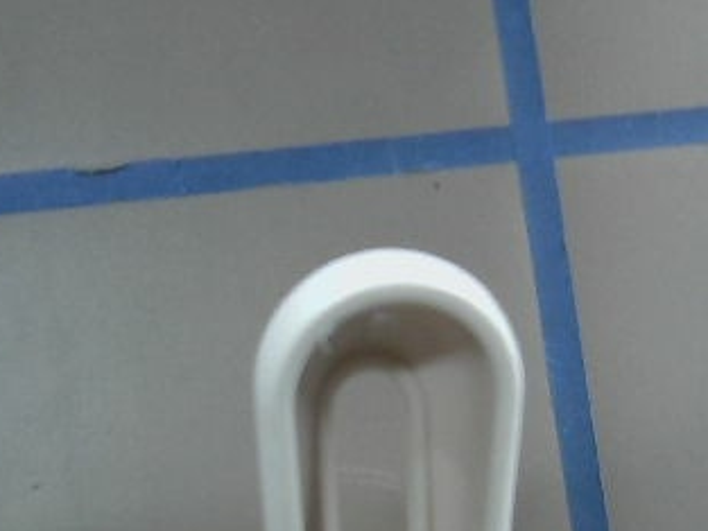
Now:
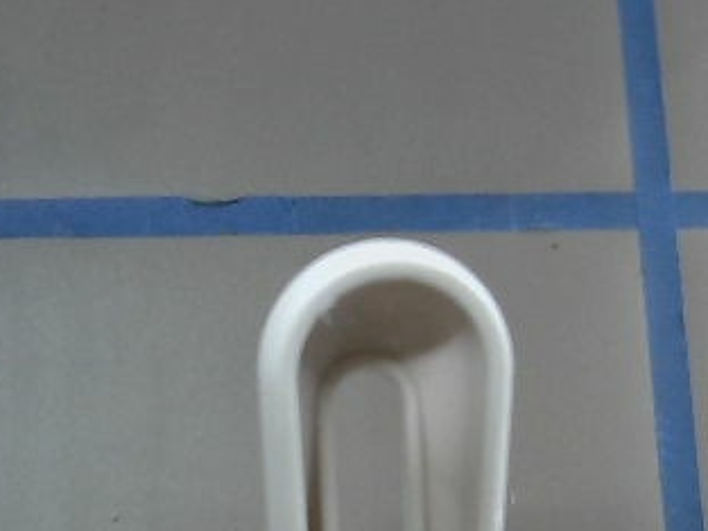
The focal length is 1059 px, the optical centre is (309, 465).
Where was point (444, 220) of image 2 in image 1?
[327, 170]
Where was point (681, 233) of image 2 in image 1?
[559, 162]
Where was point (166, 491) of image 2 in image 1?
[80, 456]
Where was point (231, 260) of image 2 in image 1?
[122, 227]
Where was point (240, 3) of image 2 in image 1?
out of view
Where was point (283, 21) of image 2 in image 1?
out of view
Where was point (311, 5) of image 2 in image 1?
out of view
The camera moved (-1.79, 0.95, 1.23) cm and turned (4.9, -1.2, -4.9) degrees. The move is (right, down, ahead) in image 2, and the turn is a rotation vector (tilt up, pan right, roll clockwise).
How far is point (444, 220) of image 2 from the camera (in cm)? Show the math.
Match in image 1: (327, 170)
Lens distortion: small
With the camera's turn undone = (327, 170) rotated by (-4.9, 1.2, 4.9) degrees = (369, 269)
Parallax in x = 369 − 444 = -75 px
Pixels from centre = 369 − 309 = 60 px
Depth = (focal length × move right − pixels from centre × move ahead) / parallax = (1059 × (-1.79) − 60 × 1.23) / (-75) = (-1895.61 − 73.8) / (-75) = -1969.41 / (-75) = 26.3 cm
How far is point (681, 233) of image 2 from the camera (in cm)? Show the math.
Match in image 1: (559, 162)
Lens distortion: small
With the camera's turn undone = (559, 162) rotated by (-4.9, 1.2, 4.9) degrees = (598, 279)
Parallax in x = 598 − 681 = -83 px
Pixels from centre = 598 − 309 = 289 px
Depth = (focal length × move right − pixels from centre × move ahead) / parallax = (1059 × (-1.79) − 289 × 1.23) / (-83) = (-1895.61 − 355.47) / (-83) = -2251.08 / (-83) = 27.1 cm
